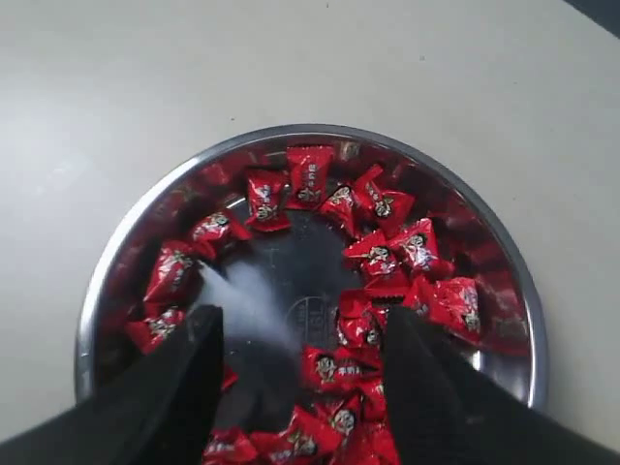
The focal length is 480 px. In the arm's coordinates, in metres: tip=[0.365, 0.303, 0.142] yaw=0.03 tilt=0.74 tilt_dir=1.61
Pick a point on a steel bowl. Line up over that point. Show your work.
Steel bowl: pixel (114, 263)
Where the gripper would land: (304, 371)
Offset right in the picture ≈ -0.098 m
Offset up in the picture ≈ 0.051 m
Picture right, in the arm's axes = (cos(yaw), sin(yaw)) = (cos(0.03), sin(0.03)) = (1.000, 0.030)
Picture up, in the arm's axes = (-sin(yaw), cos(yaw)) = (-0.030, 1.000)
Move = offset right · picture right + offset up · picture up = -0.098 · (1.000, 0.030) + 0.051 · (-0.030, 1.000) = (-0.100, 0.048) m
Target = tip + move = (0.365, 0.303) + (-0.100, 0.048) = (0.265, 0.351) m
Length of the move = √((-0.100)² + 0.048²) = 0.111 m
Lined up to begin with (within 0.02 m)? 0.111 ≥ 0.02, so no
